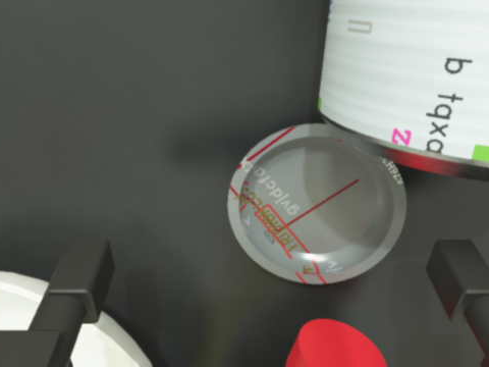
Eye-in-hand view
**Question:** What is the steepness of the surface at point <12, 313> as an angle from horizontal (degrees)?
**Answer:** 0 degrees.

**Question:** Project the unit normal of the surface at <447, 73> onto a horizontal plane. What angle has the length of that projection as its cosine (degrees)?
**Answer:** 68 degrees.

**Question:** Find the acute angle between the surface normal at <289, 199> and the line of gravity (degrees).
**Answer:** 0 degrees.

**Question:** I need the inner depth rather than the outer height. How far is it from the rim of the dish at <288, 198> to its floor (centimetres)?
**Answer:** 0.7 centimetres.

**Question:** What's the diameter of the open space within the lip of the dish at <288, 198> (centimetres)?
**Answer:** 5.1 centimetres.

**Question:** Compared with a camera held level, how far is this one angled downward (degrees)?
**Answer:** 66 degrees.

